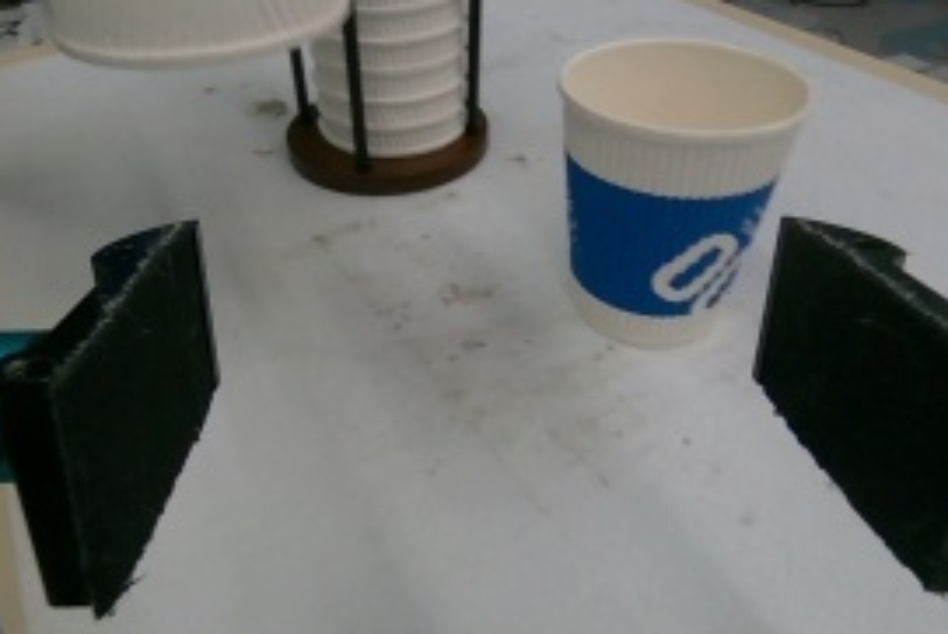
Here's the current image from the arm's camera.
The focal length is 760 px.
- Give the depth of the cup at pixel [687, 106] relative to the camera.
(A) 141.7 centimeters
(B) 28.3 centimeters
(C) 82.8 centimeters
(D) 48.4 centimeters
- (B) 28.3 centimeters
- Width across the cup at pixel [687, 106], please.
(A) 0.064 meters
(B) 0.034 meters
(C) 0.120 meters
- (A) 0.064 meters
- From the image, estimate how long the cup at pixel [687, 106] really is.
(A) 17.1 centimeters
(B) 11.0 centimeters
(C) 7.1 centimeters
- (B) 11.0 centimeters
